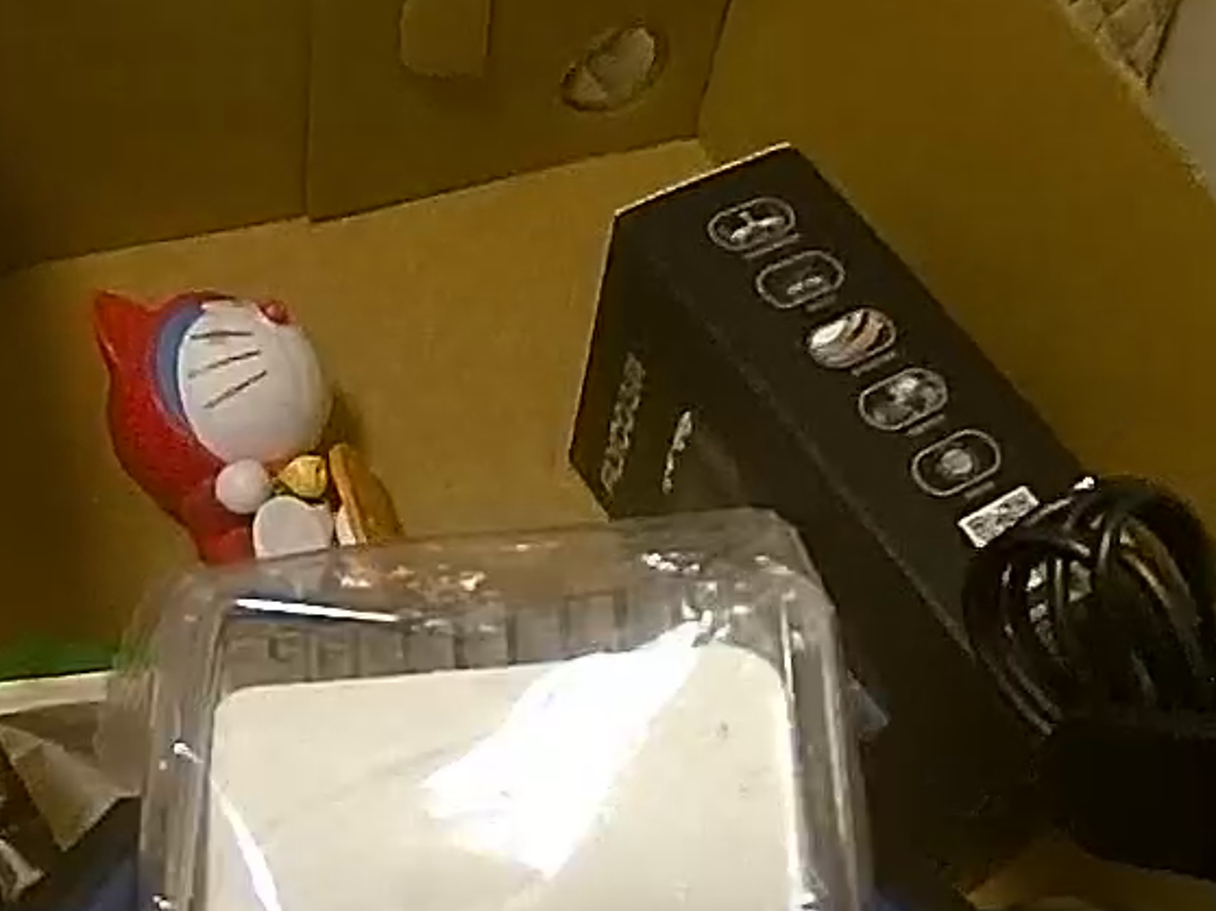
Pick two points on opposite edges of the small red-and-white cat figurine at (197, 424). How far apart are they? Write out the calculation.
Actual size ≈ 4.4 cm
Edge pixels: (109, 437), (329, 405)
Size in the image = √((329 - 109)² + (437 - 405)²) = 222 px
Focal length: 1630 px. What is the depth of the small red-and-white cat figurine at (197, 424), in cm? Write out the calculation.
Distance = focal length · actual size / size in the image = 1630 · 4.4 / 222 = 32.3 cm
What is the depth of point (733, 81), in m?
0.397
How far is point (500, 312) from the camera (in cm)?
38.4
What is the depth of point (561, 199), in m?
0.407
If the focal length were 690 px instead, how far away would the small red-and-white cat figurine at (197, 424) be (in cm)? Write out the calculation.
Distance = focal length · actual size / size in the image = 690 · 4.4 / 222 = 13.7 cm
